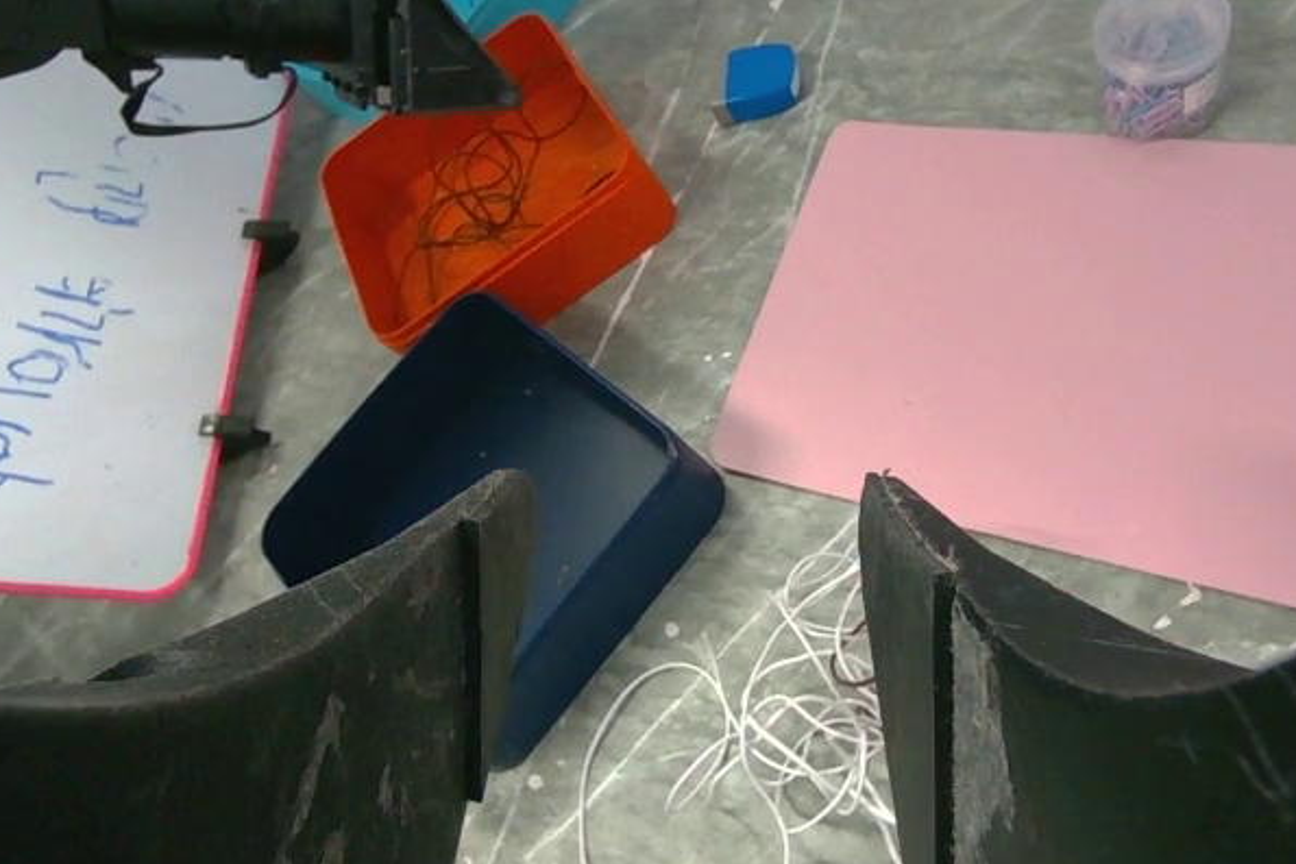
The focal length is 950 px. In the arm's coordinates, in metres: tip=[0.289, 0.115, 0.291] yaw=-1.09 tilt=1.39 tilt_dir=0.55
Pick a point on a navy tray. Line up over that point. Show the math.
Navy tray: pixel (486, 403)
Spot straight below the gripper: (964, 744)
Error right in the picture ≈ -0.253 m
Error up in the picture ≈ 0.198 m
Picture right, in the arm's axes = (cos(yaw), sin(yaw)) = (cos(-1.09), sin(-1.09)) = (0.462, -0.887)
Picture up, in the arm's axes = (-sin(yaw), cos(yaw)) = (0.887, 0.462)
Move = error right × picture right + error up × picture up = -0.253 × (0.462, -0.887) + 0.198 × (0.887, 0.462) = (0.059, 0.316) m
Target = tip + move = (0.289, 0.115) + (0.059, 0.316) = (0.348, 0.431) m
Distance to move = √(0.059² + 0.316²) = 0.321 m
Lined up to begin with (within 0.02 m)? 0.321 ≥ 0.02, so no
